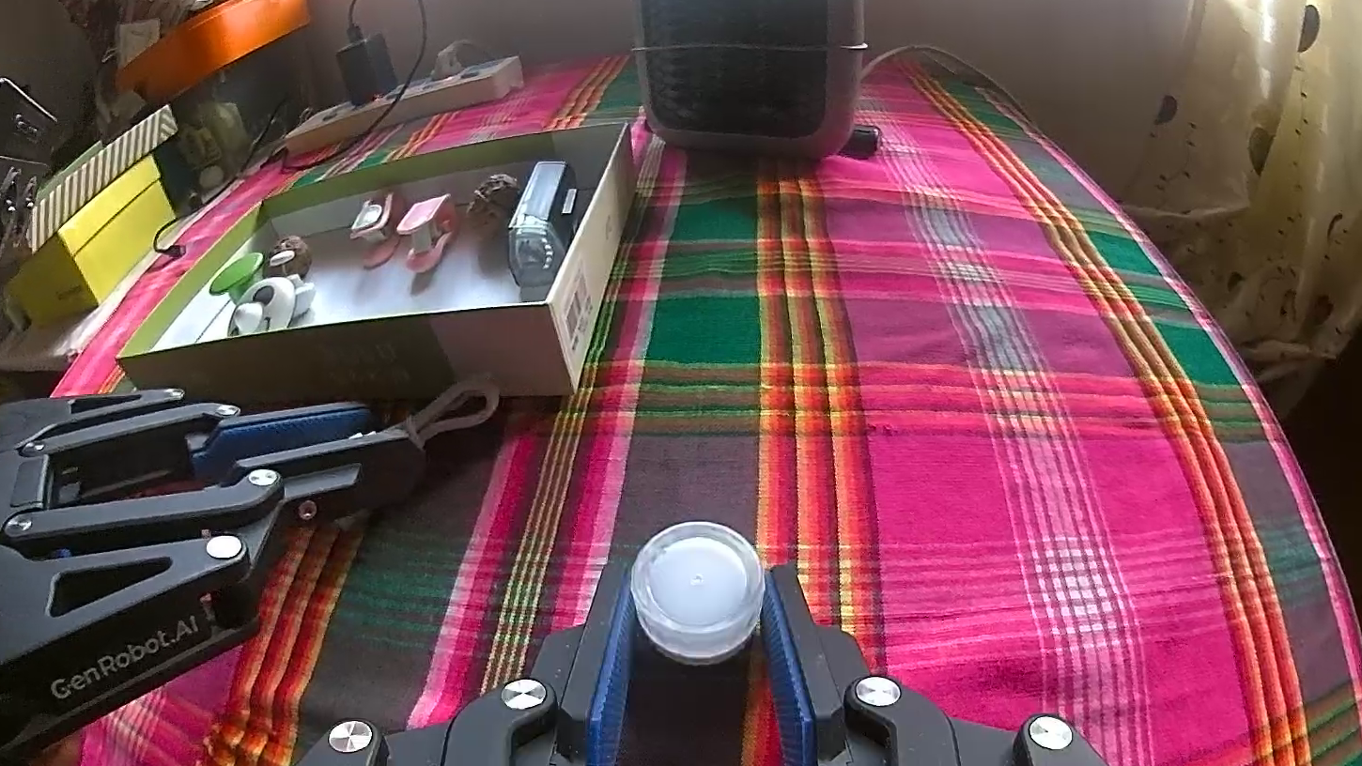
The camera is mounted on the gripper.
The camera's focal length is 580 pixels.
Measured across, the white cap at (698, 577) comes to 2.6 cm.
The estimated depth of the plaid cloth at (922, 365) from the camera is 17.5 cm.
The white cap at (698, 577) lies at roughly 11.5 cm from the camera.
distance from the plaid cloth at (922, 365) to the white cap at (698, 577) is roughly 10.8 cm
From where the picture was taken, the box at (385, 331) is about 15.8 cm away.
